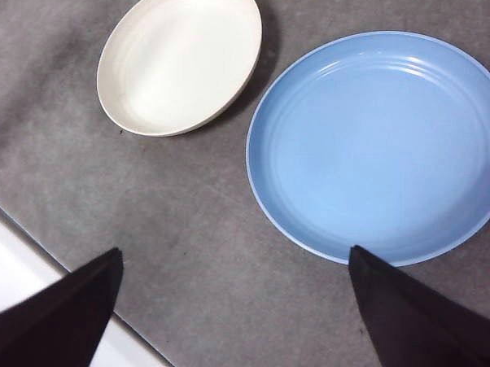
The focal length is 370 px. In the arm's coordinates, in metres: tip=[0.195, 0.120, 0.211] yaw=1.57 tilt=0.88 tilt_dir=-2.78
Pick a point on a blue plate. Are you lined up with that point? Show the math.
Blue plate: at (368, 153)
Where the gripper would land if it went straight down: (332, 306)
Offset right in the picture ≈ 0.043 m
Offset up in the picture ≈ 0.120 m
Picture right, in the arm's axes = (cos(yaw), sin(yaw)) = (cos(1.57), sin(1.57)) = (0.001, 1.000)
Picture up, in the arm's axes = (-sin(yaw), cos(yaw)) = (-1.000, 0.001)
Move = offset right * picture right + offset up * picture up = 0.043 * (0.001, 1.000) + 0.120 * (-1.000, 0.001) = (-0.120, 0.043) m
New position = tip + move = (0.195, 0.120) + (-0.120, 0.043) = (0.075, 0.163) m
Distance to move = sqrt((-0.120)^2 + 0.043^2) = 0.127 m
Lined up (within 0.02 m)? 0.127 >= 0.02, so no
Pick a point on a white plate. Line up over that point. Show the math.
White plate: at (179, 55)
Where the gripper would land if it went straight down: (332, 306)
Offset right in the picture ≈ -0.142 m
Offset up in the picture ≈ 0.275 m
Picture right, in the arm's axes = (cos(yaw), sin(yaw)) = (cos(1.57), sin(1.57)) = (0.001, 1.000)
Picture up, in the arm's axes = (-sin(yaw), cos(yaw)) = (-1.000, 0.001)
Move = offset right * picture right + offset up * picture up = -0.142 * (0.001, 1.000) + 0.275 * (-1.000, 0.001) = (-0.275, -0.142) m
New position = tip + move = (0.195, 0.120) + (-0.275, -0.142) = (-0.080, -0.022) m
Distance to move = sqrt((-0.275)^2 + (-0.142)^2) = 0.309 m
Lined up before moving (within 0.02 m)? 0.309 >= 0.02, so no
